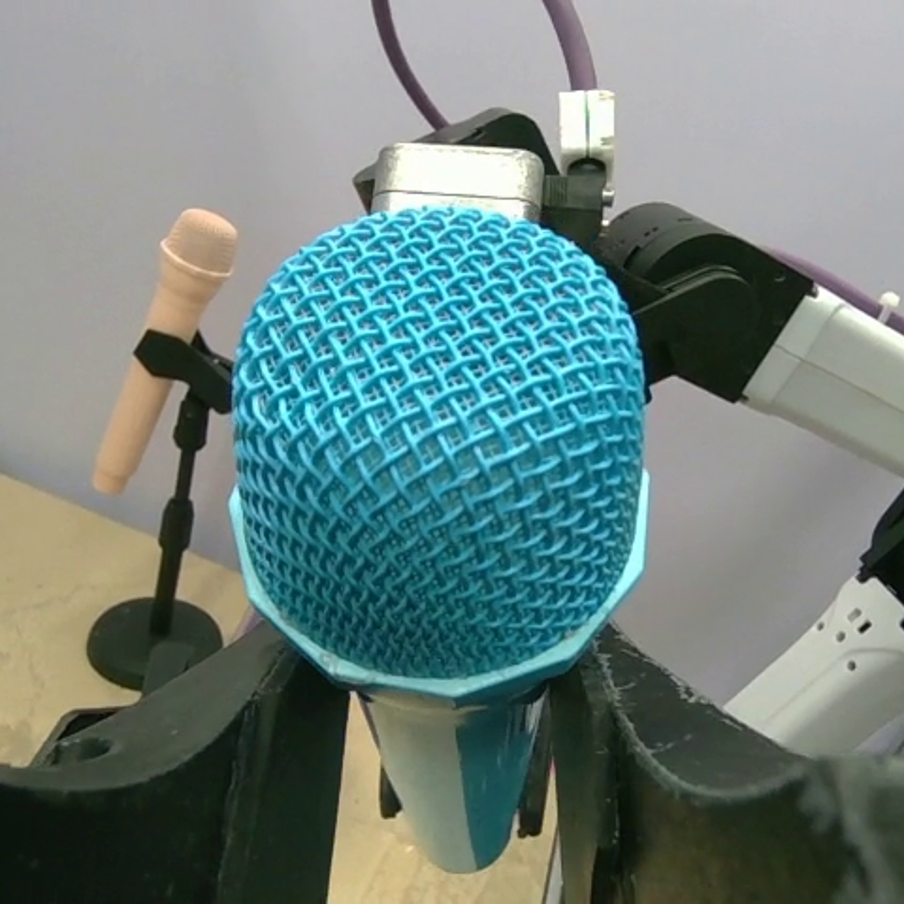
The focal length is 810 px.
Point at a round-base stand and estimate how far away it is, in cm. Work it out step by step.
Location: (125, 641)
Edge pixels: (92, 666), (201, 611)
Size in pixels = √((201 − 92)² + (666 − 611)²) = 122 px
Real size ≈ 10.3 cm
Distance from the camera = focal length × real size / size in pixels = 810 × 10.3 / 122 = 68.4 cm
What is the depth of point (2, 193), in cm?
78.6
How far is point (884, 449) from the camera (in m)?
0.371
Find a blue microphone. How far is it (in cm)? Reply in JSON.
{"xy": [439, 503], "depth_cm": 7.1}
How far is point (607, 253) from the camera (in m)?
0.329
